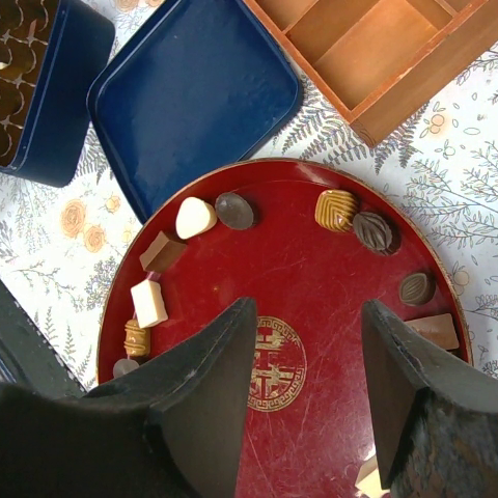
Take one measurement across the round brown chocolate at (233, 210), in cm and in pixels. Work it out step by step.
Actual size ≈ 3.5 cm
Opposite edges: (219, 196), (249, 227)
Size in the image = √((249 − 219)² + (227 − 196)²) = 43 px
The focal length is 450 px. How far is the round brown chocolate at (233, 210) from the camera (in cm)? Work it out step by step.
Distance from the camera = focal length × actual size / size in the image = 450 × 3.5 / 43 = 36.6 cm
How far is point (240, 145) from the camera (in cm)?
37.3
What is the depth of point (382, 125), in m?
0.305
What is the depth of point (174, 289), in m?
0.381
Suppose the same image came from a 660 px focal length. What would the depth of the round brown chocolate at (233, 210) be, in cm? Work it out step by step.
Distance from the camera = focal length × actual size / size in the image = 660 × 3.5 / 43 = 53.7 cm
